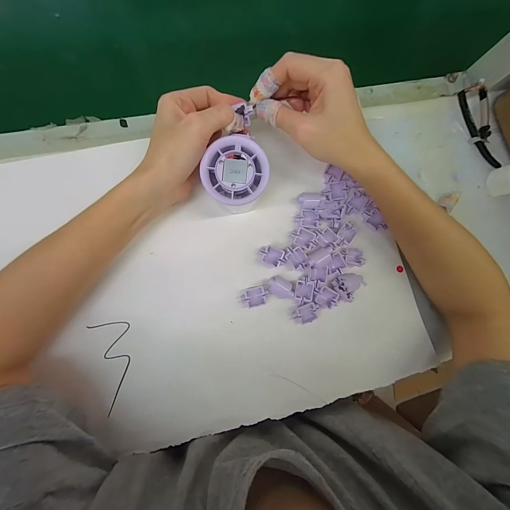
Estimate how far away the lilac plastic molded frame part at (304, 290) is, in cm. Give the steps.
Endpoints: (301, 279), (301, 303)
Actual span ≈ 2.5 cm
Apparent span = 303 - 279 = 24 px
Focal length ≈ 240 px
Distance = focal length · actual span / apparent span = 240 · 2.5 / 24 = 25.0 cm
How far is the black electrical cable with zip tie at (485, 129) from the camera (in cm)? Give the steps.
Endpoints: (478, 82), (495, 169)
Actual span ≈ 10.8 cm
Apparent span = √((495 - 478)² + (169 - 82)²) = 89 px
Distance = focal length · actual span / apparent span = 240 · 10.8 / 89 = 29.1 cm
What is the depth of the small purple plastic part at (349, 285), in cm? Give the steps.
Endpoints: (359, 275), (340, 299)
Actual span ≈ 3.3 cm
Apparent span = √((359 - 340)² + (299 - 275)²) = 31 px
Distance = focal length · actual span / apparent span = 240 · 3.3 / 31 = 25.5 cm
